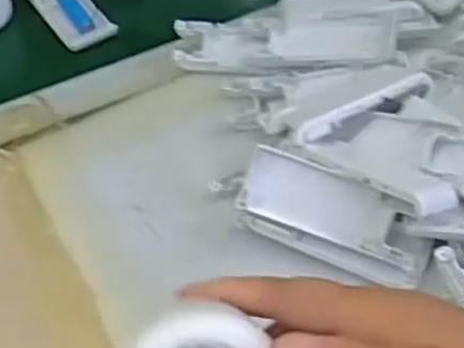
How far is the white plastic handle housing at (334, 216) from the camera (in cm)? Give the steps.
Opposite edges: (242, 180), (428, 259)
Physical span ≈ 11.6 cm
Span in the image = √((428 - 242)² + (259 - 180)²) = 202 px
Focal length ≈ 750 px
Distance from the camera = focal length × physical span / span in the image = 750 × 11.6 / 202 = 43.1 cm
